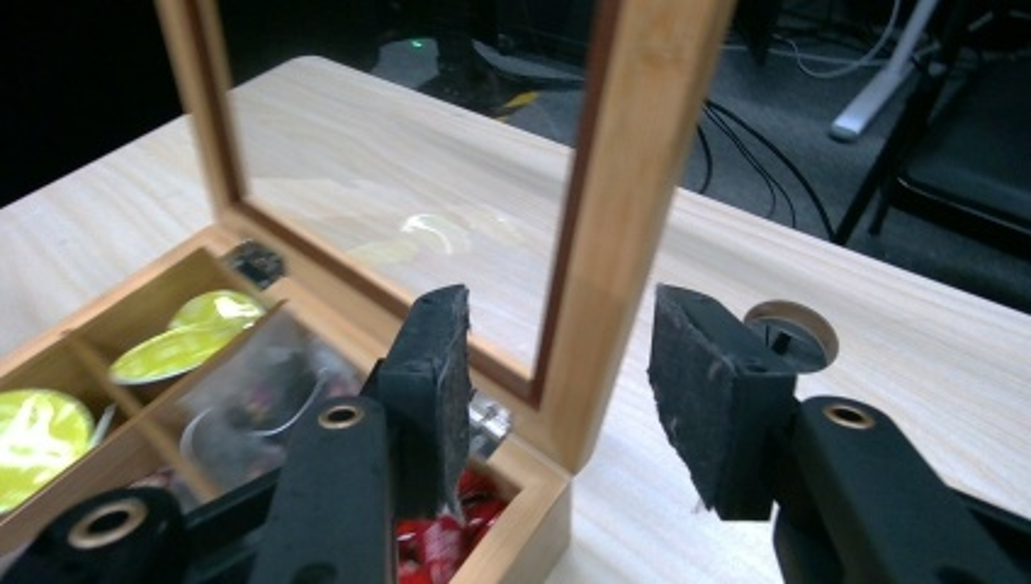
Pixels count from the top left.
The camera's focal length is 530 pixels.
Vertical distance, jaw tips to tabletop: 16.1 cm
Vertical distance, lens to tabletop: 25.1 cm
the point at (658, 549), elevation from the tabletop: 0.0 cm
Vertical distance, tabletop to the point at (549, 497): 7.5 cm
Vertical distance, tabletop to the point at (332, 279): 8.9 cm
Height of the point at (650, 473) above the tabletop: 0.0 cm
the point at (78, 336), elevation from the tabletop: 7.2 cm
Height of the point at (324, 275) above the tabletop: 8.8 cm
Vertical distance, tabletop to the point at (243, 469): 6.4 cm
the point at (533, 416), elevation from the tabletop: 8.8 cm
